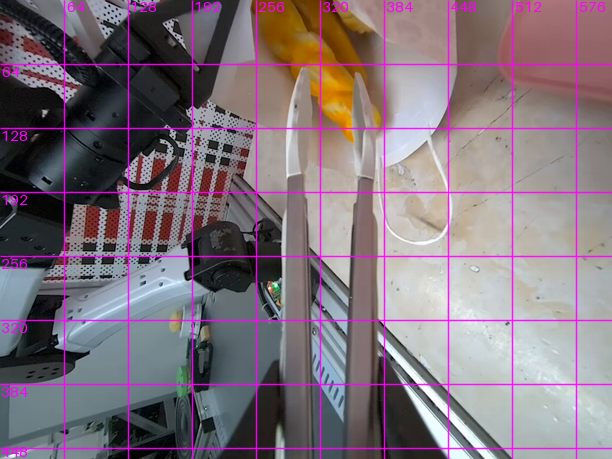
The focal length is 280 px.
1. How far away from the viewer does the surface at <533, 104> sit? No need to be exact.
209 millimetres
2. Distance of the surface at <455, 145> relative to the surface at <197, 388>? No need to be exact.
766 millimetres
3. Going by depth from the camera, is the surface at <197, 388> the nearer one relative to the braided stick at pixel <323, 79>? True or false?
False
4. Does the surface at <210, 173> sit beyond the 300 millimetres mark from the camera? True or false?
True
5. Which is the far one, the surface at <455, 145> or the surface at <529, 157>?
The surface at <455, 145>
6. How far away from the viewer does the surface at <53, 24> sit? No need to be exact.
185 millimetres
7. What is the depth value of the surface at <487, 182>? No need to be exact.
235 millimetres
